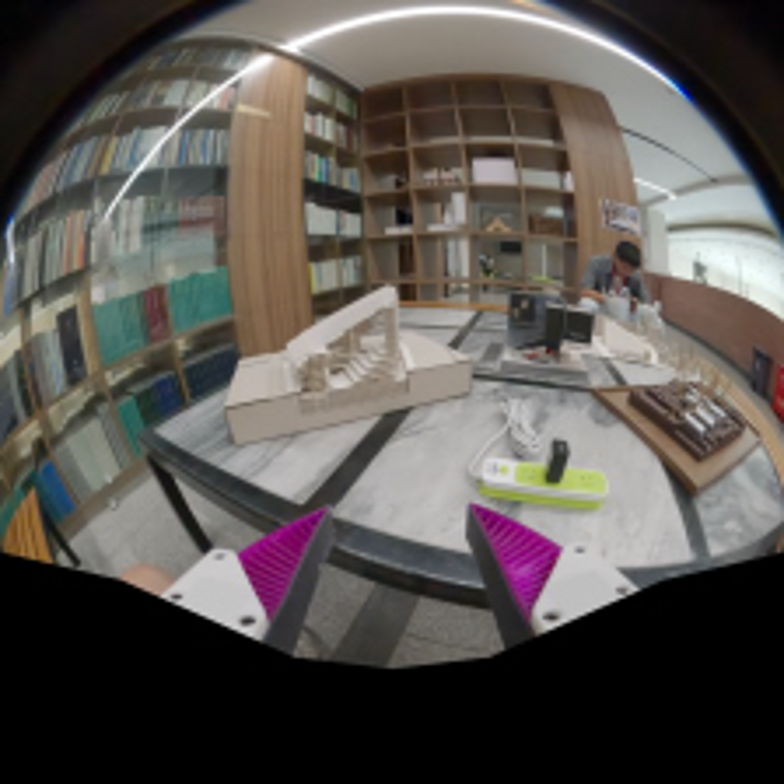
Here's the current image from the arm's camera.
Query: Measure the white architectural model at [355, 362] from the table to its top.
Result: It stands 0.221 metres high.
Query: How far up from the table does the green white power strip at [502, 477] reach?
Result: Its top is 0.030 metres up.
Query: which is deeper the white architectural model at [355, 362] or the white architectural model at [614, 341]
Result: The white architectural model at [614, 341] is deeper.
